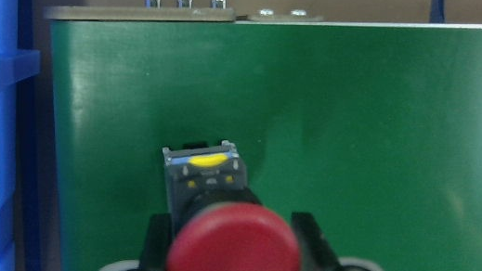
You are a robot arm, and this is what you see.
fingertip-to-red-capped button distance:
0.03 m
